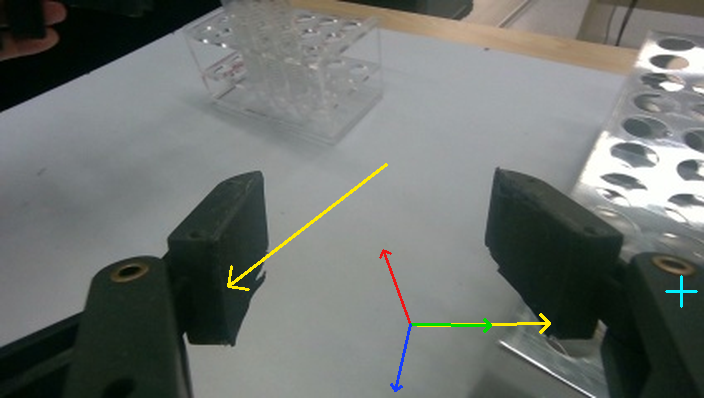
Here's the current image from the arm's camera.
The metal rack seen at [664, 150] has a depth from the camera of 15.7 cm.
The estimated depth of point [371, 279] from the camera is 21.3 cm.
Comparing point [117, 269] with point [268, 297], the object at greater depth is point [268, 297].
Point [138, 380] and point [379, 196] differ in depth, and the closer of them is point [138, 380].
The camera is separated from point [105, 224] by 26.5 cm.
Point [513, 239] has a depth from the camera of 9.0 cm.
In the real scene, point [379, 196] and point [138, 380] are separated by 21.6 cm, point to point.
